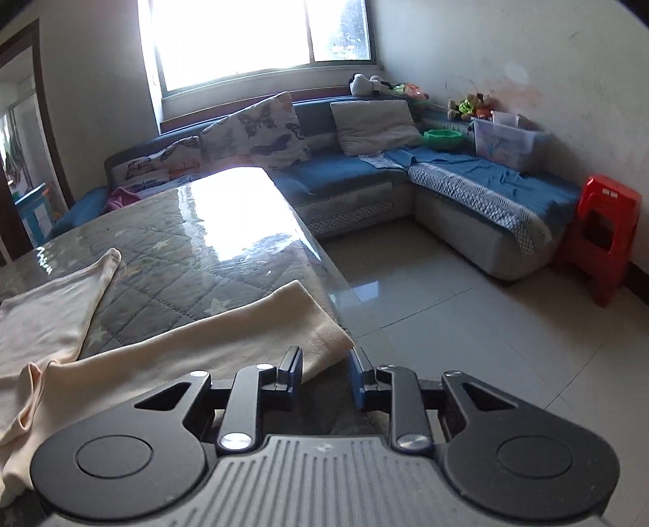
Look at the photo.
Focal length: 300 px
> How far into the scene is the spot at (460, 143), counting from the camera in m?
1.63 m
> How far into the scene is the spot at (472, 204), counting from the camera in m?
1.16 m
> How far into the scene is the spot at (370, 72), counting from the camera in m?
2.44 m
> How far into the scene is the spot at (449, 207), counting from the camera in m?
1.31 m
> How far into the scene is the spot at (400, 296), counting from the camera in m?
1.22 m
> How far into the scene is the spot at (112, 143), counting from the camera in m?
1.50 m
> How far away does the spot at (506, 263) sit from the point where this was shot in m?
1.10 m
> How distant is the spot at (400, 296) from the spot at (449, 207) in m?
0.50 m
